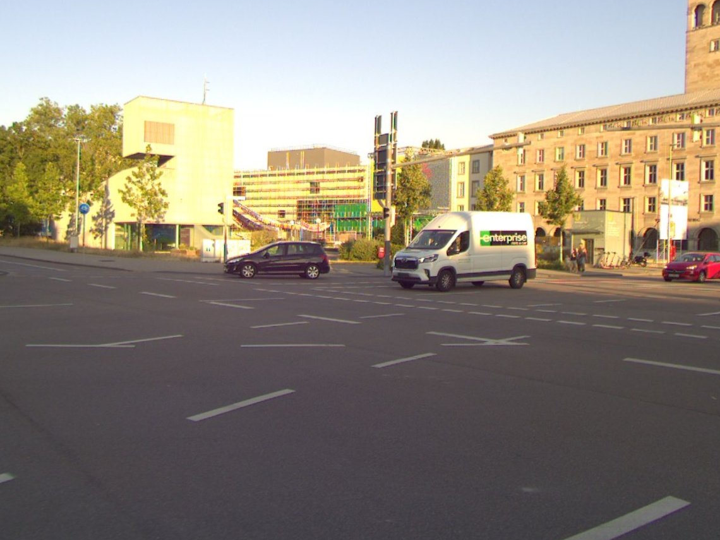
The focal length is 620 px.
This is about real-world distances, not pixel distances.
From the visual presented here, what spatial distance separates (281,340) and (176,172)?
4982cm

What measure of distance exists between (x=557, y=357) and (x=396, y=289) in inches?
479

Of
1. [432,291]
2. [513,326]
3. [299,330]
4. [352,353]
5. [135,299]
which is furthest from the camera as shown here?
[432,291]

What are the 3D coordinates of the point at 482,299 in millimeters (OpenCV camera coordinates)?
(3339, 773, 17924)

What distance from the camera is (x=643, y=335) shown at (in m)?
11.5

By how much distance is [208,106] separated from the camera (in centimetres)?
5685

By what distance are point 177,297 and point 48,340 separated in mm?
6716

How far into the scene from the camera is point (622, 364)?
8648 mm

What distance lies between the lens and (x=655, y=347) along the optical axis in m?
10.3

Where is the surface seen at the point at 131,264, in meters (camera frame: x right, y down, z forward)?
(-11.66, -0.25, 30.46)

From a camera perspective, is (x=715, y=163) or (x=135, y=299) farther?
(x=715, y=163)

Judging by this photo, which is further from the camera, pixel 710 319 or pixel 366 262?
pixel 366 262

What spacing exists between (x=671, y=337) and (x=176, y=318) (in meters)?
8.58

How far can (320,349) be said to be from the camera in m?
8.54

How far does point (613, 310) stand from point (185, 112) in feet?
157

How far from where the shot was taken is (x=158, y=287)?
17.8m

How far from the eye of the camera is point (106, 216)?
59.9 metres

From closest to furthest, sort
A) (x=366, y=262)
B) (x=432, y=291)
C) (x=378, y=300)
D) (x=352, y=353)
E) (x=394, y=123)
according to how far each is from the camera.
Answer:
(x=352, y=353), (x=378, y=300), (x=432, y=291), (x=394, y=123), (x=366, y=262)

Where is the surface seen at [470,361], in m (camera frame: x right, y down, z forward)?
(1.38, 1.11, 8.26)

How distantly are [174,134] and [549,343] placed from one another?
50.6 m

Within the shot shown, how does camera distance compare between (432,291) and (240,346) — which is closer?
(240,346)

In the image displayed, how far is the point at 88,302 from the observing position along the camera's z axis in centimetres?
1299

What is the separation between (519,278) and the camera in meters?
24.1
